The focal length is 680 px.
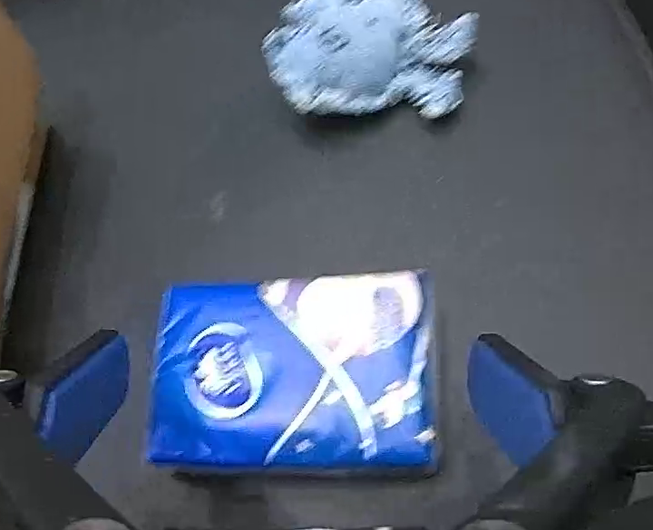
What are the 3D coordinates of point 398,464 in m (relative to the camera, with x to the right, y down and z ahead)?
(0.017, 0.047, 0.154)

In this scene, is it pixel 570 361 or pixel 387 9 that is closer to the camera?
pixel 570 361

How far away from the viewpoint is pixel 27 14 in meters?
0.303

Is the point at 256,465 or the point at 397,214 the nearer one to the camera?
the point at 256,465

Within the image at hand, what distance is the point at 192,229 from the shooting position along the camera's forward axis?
218 millimetres

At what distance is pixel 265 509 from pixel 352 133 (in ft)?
0.408

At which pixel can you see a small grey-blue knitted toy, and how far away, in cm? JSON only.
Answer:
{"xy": [367, 53], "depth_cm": 21.9}

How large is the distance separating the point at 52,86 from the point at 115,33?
37 mm

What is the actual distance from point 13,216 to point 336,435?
12.7 cm

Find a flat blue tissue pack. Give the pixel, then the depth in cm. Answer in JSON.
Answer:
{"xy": [296, 370], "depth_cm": 16.3}

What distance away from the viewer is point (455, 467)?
16.7 cm

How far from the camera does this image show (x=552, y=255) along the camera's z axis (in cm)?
19.1

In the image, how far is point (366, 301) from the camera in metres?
0.167

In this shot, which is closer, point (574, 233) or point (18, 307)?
point (574, 233)

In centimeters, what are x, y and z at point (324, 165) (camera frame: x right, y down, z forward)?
(-0.1, -3.3, 22.1)

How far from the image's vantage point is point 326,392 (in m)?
0.159

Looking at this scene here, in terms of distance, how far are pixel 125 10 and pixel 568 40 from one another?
194 millimetres

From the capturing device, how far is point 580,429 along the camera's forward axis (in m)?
0.082

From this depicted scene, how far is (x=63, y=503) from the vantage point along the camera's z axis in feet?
0.209
